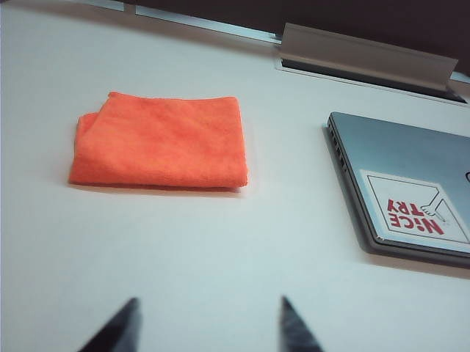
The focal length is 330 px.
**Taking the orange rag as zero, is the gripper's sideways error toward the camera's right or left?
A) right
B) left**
A

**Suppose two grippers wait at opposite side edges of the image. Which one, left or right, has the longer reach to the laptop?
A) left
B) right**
A

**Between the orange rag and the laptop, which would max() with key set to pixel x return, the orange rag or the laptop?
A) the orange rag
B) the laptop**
B

